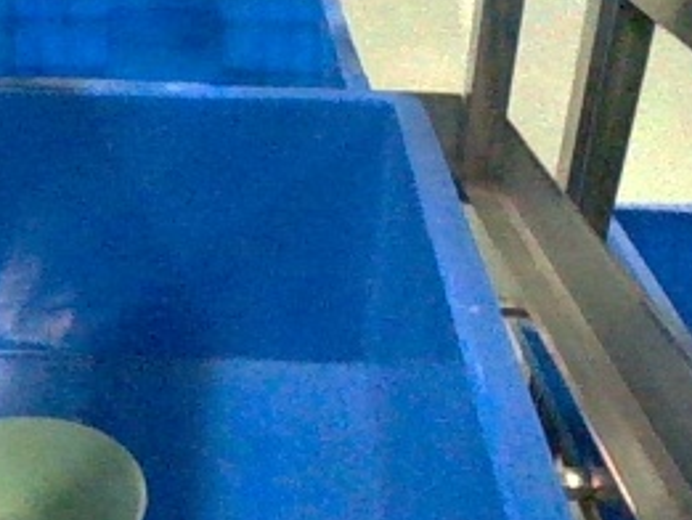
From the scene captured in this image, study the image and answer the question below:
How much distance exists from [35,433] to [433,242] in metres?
0.21

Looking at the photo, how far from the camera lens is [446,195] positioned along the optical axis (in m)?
0.47

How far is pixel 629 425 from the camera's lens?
0.66m

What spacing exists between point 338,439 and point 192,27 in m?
0.56

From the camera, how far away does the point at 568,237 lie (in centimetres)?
87.0

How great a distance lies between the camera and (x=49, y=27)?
1.00 meters

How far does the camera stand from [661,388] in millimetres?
677

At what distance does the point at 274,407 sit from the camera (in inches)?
24.01

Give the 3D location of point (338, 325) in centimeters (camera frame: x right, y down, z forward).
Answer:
(-0.5, 3.7, 64.2)

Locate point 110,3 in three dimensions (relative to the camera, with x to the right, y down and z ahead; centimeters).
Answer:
(-22.9, -25.0, 100.1)

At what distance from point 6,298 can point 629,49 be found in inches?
24.45

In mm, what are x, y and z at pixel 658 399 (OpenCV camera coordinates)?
(192, 84, 675)

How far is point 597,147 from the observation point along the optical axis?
103.2 cm

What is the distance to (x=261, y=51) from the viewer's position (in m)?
1.03

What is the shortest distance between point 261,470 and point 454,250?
201mm

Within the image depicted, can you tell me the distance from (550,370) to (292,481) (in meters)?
0.26

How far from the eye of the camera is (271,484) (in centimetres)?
55.1

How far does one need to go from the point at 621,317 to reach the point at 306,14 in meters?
0.45
